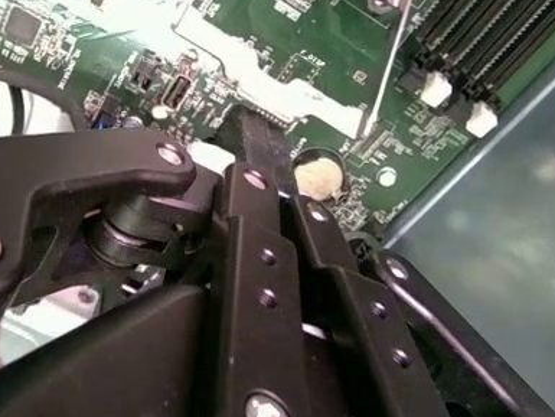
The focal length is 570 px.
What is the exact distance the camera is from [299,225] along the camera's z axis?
12.7cm

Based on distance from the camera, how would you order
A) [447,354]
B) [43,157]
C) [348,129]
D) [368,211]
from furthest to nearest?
[368,211] → [348,129] → [447,354] → [43,157]

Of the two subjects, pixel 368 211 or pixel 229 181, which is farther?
pixel 368 211

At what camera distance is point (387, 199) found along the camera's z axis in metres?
0.240

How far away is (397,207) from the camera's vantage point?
0.242m

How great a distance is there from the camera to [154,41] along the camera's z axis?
198 mm

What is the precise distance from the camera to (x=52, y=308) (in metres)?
0.159

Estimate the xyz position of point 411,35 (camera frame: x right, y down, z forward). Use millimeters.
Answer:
(45, -59, 200)

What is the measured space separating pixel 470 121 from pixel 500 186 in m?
0.025

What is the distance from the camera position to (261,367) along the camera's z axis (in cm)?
7.4

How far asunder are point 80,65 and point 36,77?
0.016 m

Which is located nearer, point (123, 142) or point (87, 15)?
point (123, 142)

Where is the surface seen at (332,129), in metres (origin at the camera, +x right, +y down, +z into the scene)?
(0.020, -0.030, 0.221)

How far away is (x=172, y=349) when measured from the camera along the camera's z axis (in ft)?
0.256

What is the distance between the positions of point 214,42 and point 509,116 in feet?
0.360

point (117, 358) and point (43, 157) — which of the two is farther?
point (43, 157)

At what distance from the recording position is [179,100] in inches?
7.77

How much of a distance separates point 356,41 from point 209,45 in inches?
2.02

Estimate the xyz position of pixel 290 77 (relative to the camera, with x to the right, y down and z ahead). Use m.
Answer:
(0.004, -0.048, 0.208)

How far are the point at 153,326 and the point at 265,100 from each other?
0.146 meters

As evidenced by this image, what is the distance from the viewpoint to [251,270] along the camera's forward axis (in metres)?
0.092

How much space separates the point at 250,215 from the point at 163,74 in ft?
0.361

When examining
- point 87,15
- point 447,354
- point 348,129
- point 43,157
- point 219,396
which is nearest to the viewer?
point 219,396
